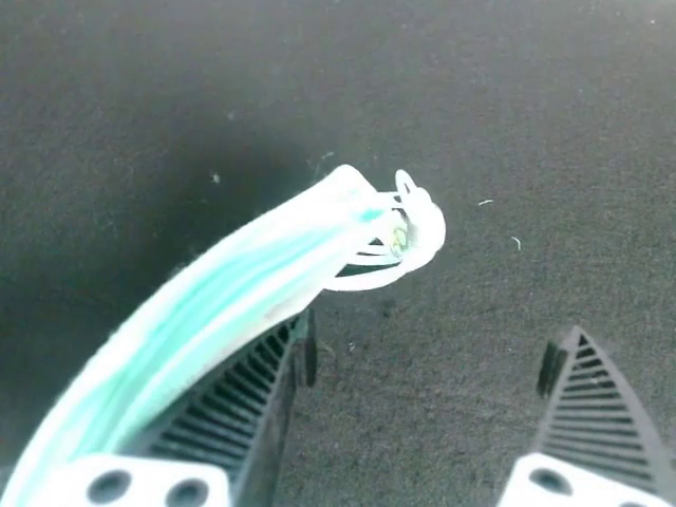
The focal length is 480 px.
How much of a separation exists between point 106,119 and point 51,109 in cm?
5.1

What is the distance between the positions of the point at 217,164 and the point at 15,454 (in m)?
0.227

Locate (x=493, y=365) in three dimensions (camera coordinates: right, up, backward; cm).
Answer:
(9.4, -7.0, -28.3)

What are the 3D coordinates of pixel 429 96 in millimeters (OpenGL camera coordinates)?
(68, 108, -346)

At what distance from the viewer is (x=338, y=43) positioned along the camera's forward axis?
0.370 m

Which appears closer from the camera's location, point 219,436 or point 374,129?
point 219,436

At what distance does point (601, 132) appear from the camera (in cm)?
32.2

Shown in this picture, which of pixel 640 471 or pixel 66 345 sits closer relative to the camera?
pixel 640 471

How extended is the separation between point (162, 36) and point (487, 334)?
34.0cm

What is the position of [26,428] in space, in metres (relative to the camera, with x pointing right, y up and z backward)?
(-0.195, -0.115, -0.303)

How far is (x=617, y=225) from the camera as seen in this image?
302 millimetres

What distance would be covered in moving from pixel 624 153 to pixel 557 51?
9.0cm

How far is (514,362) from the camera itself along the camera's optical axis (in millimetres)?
282

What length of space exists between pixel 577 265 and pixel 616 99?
12.4 centimetres

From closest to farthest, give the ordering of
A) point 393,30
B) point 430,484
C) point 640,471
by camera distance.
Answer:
point 640,471 → point 430,484 → point 393,30

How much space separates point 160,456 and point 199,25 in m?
0.385

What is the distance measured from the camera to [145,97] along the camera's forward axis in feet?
1.229

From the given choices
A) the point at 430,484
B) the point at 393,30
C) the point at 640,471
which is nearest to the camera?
the point at 640,471

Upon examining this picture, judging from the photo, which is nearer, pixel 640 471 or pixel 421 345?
pixel 640 471

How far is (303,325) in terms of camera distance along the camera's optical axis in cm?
12.9

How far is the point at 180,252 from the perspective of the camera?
12.94 inches

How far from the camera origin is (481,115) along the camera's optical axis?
0.336m

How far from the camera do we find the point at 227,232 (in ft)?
1.081
